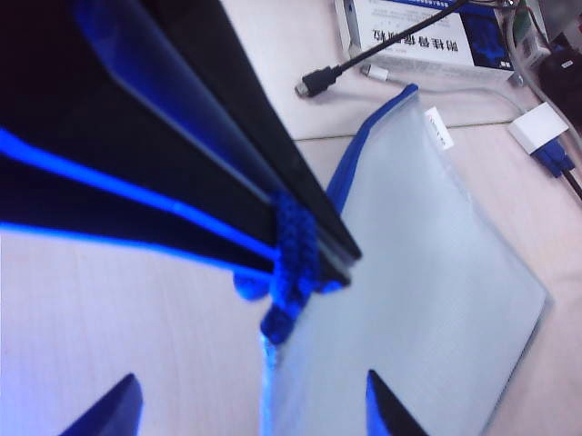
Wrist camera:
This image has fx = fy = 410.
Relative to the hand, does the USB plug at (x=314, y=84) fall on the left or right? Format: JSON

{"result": "right"}

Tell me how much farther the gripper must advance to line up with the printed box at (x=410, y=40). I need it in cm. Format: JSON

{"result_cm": 40}

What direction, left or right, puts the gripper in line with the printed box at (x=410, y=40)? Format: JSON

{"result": "right"}

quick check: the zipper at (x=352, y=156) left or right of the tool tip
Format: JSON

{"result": "right"}

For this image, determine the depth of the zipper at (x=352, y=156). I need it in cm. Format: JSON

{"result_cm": 38}

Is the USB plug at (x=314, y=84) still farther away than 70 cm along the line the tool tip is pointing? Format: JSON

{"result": false}

